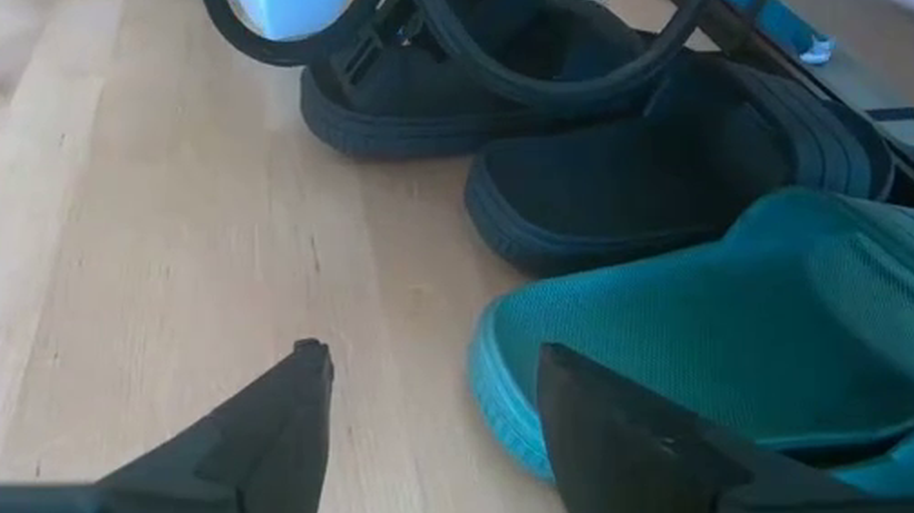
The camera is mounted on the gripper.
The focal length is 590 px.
Input: Work out how far left or right the black slide at (606, 194) is from the claw. Use meters. A rough figure will do.
Output: right: 0.09 metres
Input: how far left-right is the sage green rubber slide at (784, 325) relative to the hand
Use meters. A rough figure will do.
Output: right: 0.15 metres
Input: Tell me the along-axis distance from the gripper's tips to the black slide at (606, 194). Use meters. A rough figure will do.
Output: 0.16 metres
Input: Along the gripper's pointing direction, would the sage green rubber slide at (784, 325) lie beyond a 0.2 metres advance?
Output: no
